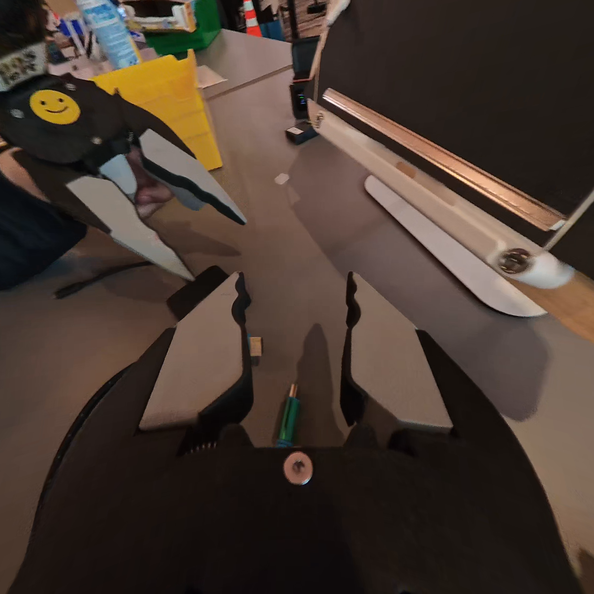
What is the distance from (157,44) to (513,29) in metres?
1.18

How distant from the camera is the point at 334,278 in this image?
0.776 feet

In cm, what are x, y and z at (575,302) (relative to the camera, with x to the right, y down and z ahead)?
(12.4, 0.3, 11.1)

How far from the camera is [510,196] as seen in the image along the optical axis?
123mm

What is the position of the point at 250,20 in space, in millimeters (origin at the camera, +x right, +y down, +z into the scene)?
(-491, -2938, 2646)

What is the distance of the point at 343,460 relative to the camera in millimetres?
51

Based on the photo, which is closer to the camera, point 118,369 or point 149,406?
point 149,406

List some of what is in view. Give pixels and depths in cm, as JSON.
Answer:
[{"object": "green plug", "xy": [289, 418], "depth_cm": 16.2}, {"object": "yellow bin", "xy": [167, 96], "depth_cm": 29.6}]

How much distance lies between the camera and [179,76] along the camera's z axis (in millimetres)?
432

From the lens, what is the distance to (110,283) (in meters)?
0.28

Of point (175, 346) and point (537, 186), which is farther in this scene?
point (537, 186)

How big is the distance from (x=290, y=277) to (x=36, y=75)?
0.745 ft

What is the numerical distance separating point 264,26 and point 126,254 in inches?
178.62

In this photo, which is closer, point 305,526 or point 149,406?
point 305,526

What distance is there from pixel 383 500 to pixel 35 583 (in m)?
0.06

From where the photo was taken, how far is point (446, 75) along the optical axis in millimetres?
144

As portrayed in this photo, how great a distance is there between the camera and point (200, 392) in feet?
0.23

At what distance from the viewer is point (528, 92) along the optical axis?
11.6cm
